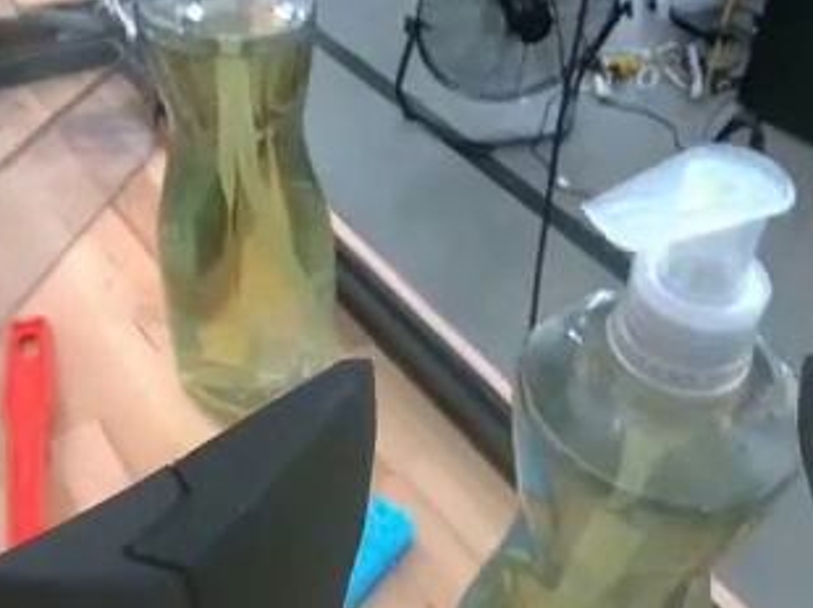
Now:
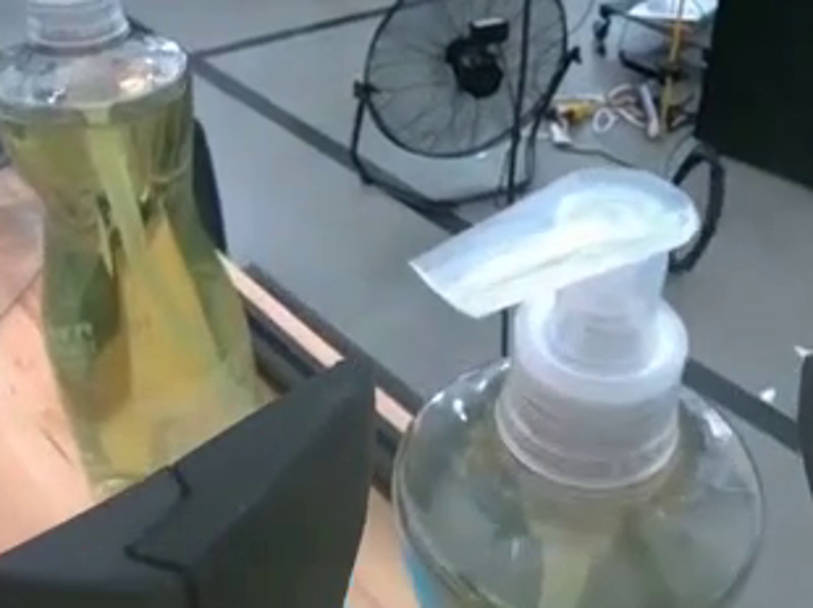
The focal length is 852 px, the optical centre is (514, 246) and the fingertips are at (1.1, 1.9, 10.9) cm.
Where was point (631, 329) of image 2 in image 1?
[728, 274]
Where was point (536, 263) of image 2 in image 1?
[663, 216]
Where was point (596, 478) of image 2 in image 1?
[682, 386]
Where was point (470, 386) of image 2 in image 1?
[583, 307]
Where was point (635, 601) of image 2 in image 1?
[697, 486]
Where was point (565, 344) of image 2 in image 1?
[673, 279]
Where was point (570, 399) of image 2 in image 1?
[673, 321]
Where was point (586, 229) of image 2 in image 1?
[705, 194]
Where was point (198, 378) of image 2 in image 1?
[290, 290]
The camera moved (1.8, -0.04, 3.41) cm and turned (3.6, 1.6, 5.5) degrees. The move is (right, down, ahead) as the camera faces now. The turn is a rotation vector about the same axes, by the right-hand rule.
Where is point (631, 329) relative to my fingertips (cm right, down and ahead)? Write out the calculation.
Same point in image 1: (728, 274)
Lens distortion: small
Corrected for the turn = (728, 274) rotated by (-3.6, -1.6, -5.5) degrees = (708, 308)
Shift in x = 708 - 631 = 77 px
Pixels from centre = 708 - 514 = 194 px
Depth = (focal length * move right - pixels from centre * move ahead) / shift = (852 * 1.8 - 194 * 3.41) / 77 = (1533.6 - 661.54) / 77 = 872.06 / 77 = 11.3 cm
Right of the camera = (x - centre x) * depth / focal length = (631 - 514) * 11.3 / 852 = 1.6 cm
Down from the camera = (y - centre y) * depth / focal length = (329 - 246) * 11.3 / 852 = 1.1 cm
From the fingertips = (right, down, depth) - fingertips = (1.6, 1.1, 11.3) - (1.1, 1.9, 10.9) = (0.5, -0.8, 0.4) cm
Between the fingers? maybe
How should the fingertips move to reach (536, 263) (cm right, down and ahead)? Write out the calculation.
Same point in image 1: (663, 216)
Lens distortion: small
Corrected for the turn = (663, 216) rotated by (-3.6, -1.6, -5.5) degrees = (638, 257)
Shift in x = 638 - 536 = 102 px
Pixels from centre = 638 - 514 = 124 px
Depth = (focal length * move right - pixels from centre * move ahead) / shift = (852 * 1.8 - 124 * 3.41) / 102 = (1533.6 - 422.84) / 102 = 1110.76 / 102 = 10.9 cm
Right of the camera = (x - centre x) * depth / focal length = (536 - 514) * 10.9 / 852 = 0.3 cm
Down from the camera = (y - centre y) * depth / focal length = (263 - 246) * 10.9 / 852 = 0.2 cm
From the fingertips = (right, down, depth) - fingertips = (0.3, 0.2, 10.9) - (1.1, 1.9, 10.9) = (-0.8, -1.7, 0.0) cm
Between the fingers? maybe
